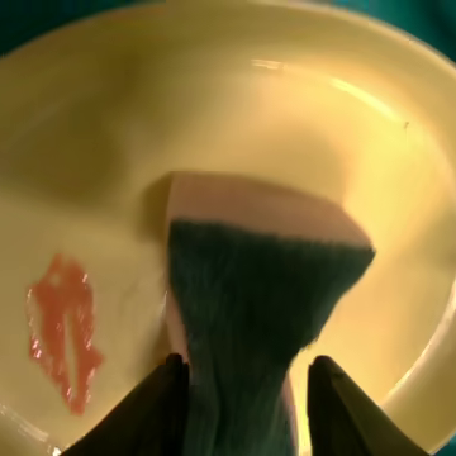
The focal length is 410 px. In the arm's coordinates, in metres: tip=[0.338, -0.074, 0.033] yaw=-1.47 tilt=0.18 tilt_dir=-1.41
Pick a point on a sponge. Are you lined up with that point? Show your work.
Sponge: pixel (247, 291)
Where the gripper would land: (243, 369)
Gap right in the image ≈ 0.002 m
Gap up in the image ≈ 0.018 m
Image right, in the arm's axes = (cos(yaw), sin(yaw)) = (cos(-1.47), sin(-1.47)) = (0.101, -0.995)
Image up, in the arm's axes = (-sin(yaw), cos(yaw)) = (0.995, 0.101)
Move = gap right * image right + gap up * image up = 0.002 * (0.101, -0.995) + 0.018 * (0.995, 0.101) = (0.018, 0.000) m
Target = tip + move = (0.338, -0.074) + (0.018, 0.000) = (0.356, -0.074) m
Distance to move = sqrt(0.018^2 + 0.000^2) = 0.018 m
Lined up (within 0.02 m)? 0.018 < 0.02, so yes
